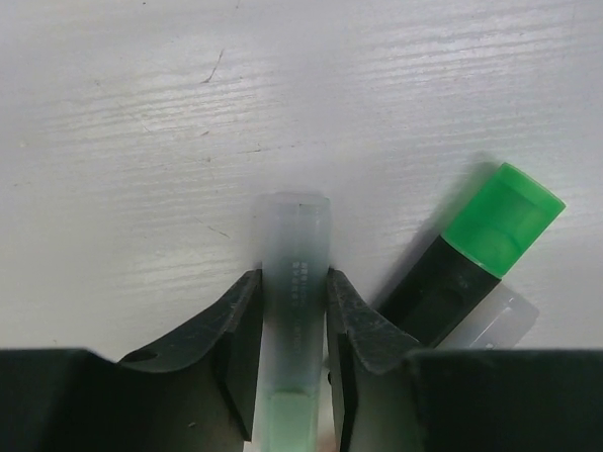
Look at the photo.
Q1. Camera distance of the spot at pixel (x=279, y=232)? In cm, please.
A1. Roughly 13.7 centimeters

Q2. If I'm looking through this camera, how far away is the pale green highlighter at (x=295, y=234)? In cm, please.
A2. Roughly 13.6 centimeters

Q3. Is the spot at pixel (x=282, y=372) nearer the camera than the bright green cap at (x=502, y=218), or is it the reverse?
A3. The bright green cap at (x=502, y=218)

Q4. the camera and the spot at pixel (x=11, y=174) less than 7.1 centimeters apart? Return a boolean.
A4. False

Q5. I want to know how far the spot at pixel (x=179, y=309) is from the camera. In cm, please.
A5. Roughly 15.3 centimeters

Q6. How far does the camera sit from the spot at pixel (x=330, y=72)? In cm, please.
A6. Roughly 12.6 centimeters

